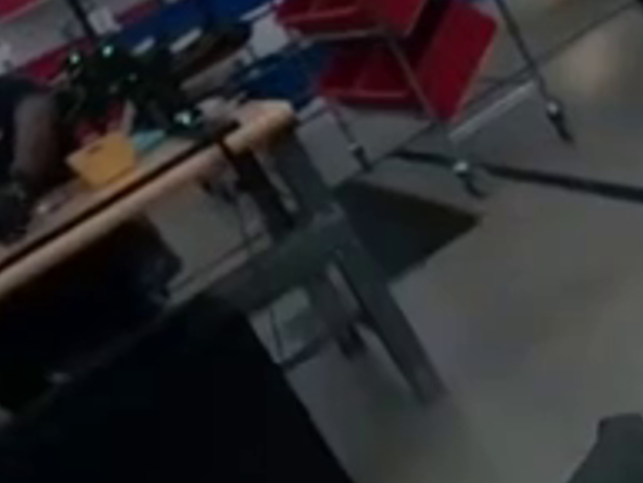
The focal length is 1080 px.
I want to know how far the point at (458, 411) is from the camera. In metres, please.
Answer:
2.666
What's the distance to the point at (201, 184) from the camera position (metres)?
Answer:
2.609
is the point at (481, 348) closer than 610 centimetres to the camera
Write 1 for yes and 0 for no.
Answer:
1
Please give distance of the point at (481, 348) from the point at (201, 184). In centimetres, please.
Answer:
87.0
